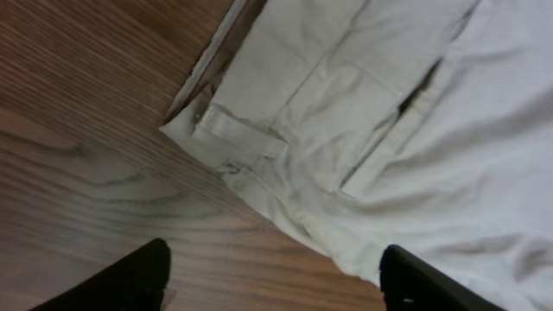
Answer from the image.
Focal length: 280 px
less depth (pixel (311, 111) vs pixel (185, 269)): Pixel (311, 111).
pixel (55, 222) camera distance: 186 millimeters.
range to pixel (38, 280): 197 millimeters.
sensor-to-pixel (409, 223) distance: 194 millimeters.
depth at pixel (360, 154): 173 millimeters.
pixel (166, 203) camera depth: 197 millimeters.
